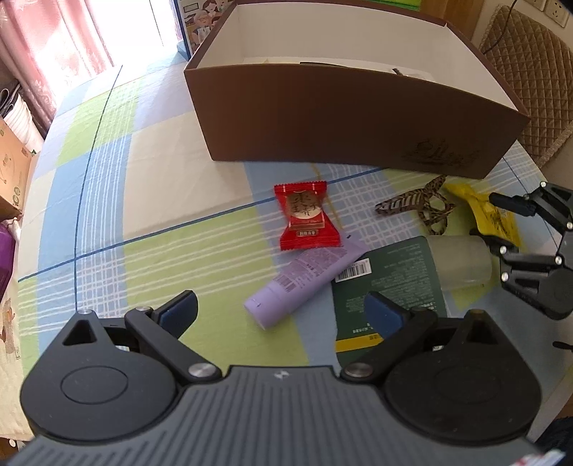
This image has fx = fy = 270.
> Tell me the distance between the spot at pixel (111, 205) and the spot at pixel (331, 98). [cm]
26
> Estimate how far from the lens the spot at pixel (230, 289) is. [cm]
23
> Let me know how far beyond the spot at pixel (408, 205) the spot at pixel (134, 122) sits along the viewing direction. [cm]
8
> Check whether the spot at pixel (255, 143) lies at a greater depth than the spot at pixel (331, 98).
yes
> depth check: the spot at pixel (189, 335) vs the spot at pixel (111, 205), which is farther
spot at pixel (111, 205)
